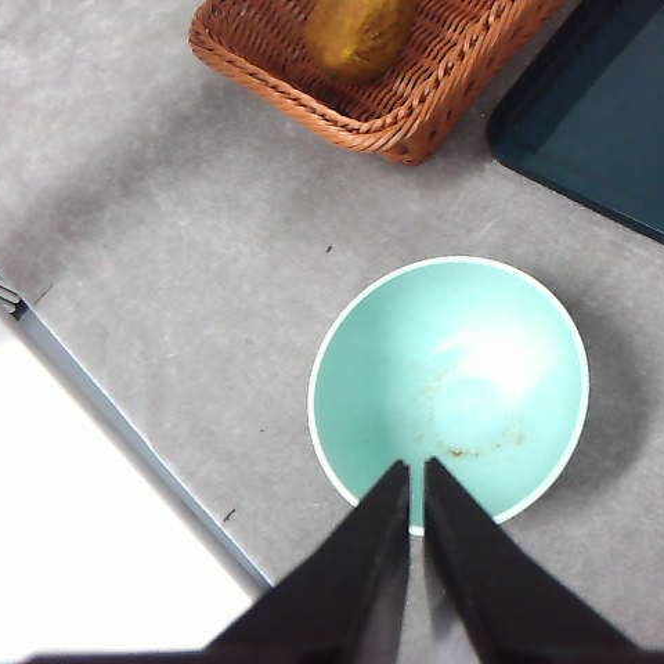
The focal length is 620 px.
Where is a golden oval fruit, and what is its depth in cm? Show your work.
Pixel: (358, 33)
Opposite edges: (305, 44), (404, 44)
Apparent size = 404 - 305 = 99 px
True size: about 6.1 cm
Depth = focal length * true size / apparent size = 620 * 6.1 / 99 = 38.2 cm
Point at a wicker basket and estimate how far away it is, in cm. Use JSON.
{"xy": [415, 96], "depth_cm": 31.4}
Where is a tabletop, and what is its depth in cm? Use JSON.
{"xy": [166, 277], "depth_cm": 40.2}
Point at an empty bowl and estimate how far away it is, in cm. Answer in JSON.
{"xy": [448, 383], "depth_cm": 31.6}
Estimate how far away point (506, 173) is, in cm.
35.5
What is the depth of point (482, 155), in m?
0.36
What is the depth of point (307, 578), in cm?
8.0
